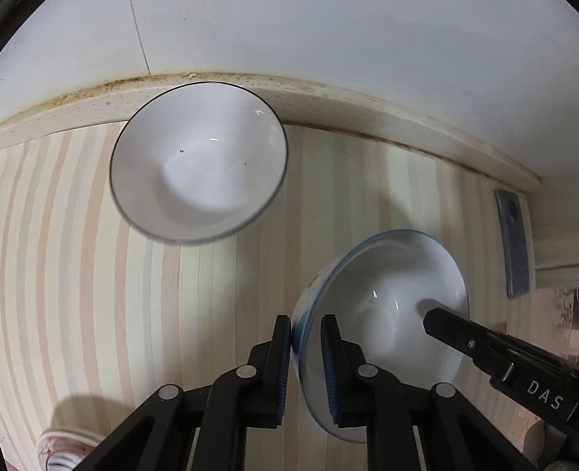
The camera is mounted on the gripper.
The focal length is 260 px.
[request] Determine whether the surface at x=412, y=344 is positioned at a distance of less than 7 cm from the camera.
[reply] nope
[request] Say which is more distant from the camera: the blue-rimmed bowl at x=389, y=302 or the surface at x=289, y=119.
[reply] the surface at x=289, y=119
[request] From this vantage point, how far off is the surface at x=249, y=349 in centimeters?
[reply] 19.8 cm
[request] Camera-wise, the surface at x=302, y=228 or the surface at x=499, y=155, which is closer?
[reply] the surface at x=302, y=228
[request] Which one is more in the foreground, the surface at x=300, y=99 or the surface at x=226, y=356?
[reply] the surface at x=226, y=356
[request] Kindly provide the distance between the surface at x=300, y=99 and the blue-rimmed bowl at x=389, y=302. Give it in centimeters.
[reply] 20.1 cm
